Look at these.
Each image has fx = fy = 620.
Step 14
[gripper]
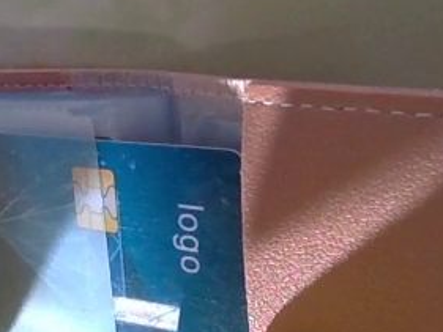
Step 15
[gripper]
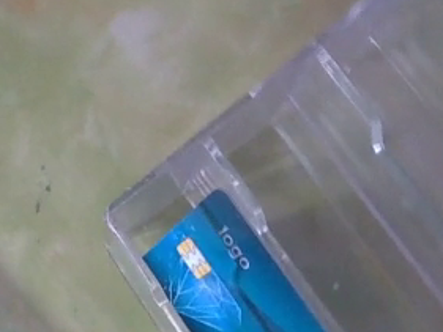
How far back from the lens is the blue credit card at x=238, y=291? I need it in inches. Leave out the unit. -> 6.3
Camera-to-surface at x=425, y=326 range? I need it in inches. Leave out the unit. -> 7.3
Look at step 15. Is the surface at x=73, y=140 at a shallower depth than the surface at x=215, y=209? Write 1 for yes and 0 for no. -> 0
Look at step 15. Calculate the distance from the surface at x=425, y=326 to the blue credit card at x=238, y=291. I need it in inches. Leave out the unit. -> 2.5
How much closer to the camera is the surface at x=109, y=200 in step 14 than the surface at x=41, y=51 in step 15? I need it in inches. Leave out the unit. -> 4.4
